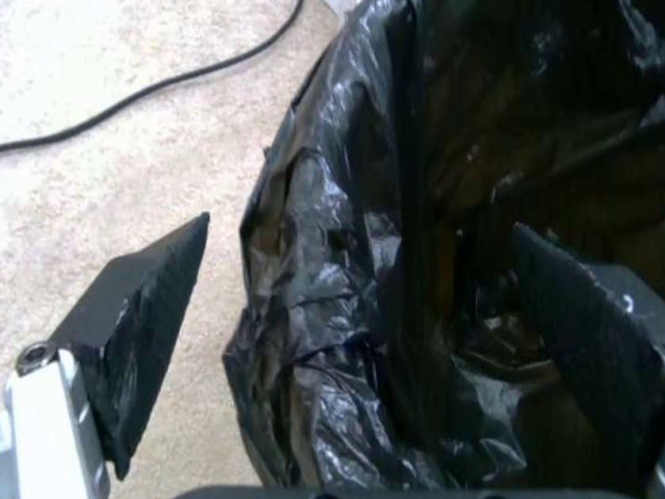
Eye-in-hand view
viewer distance to point x=556, y=192 (inches)	10
distance from camera to point x=214, y=39 (inches)	20
point x=501, y=97 distance from viewpoint (inches)	8
camera range to point x=236, y=297 (inches)	15
